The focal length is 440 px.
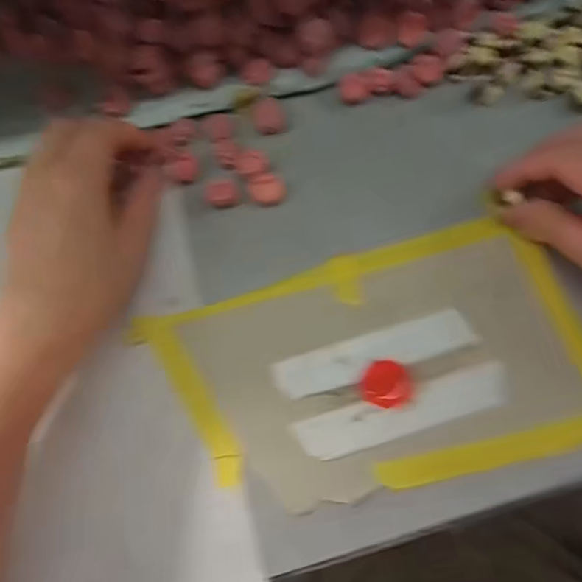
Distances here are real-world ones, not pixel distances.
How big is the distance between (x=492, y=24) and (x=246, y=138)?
0.610ft

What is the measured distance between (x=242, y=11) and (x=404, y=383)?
0.24 m

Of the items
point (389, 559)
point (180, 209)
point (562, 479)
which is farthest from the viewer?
point (389, 559)

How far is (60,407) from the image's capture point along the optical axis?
0.811ft

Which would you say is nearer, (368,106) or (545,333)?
(545,333)

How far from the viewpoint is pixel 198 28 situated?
0.27 m

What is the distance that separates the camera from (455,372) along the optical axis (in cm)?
24.5

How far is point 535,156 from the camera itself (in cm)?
24.6

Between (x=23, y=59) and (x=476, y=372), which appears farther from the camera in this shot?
(x=23, y=59)

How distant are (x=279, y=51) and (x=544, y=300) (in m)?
0.23

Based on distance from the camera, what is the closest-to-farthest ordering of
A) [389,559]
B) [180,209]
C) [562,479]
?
[562,479] → [180,209] → [389,559]

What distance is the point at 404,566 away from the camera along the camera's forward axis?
1.017 feet

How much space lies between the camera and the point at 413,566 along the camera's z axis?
31.0cm

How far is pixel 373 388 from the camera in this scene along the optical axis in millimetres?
244

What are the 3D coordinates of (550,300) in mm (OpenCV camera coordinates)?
(155, 5, 262)

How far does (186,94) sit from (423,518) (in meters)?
0.30

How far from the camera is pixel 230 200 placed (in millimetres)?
275

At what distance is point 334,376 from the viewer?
24.6cm

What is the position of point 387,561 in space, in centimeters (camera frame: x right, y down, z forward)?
(6.9, 19.2, 31.2)

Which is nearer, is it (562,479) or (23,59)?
(562,479)

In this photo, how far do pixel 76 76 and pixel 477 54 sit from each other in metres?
0.27

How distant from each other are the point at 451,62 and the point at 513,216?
4.77 inches

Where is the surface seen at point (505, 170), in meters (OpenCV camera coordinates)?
(0.129, -0.073, 0.264)
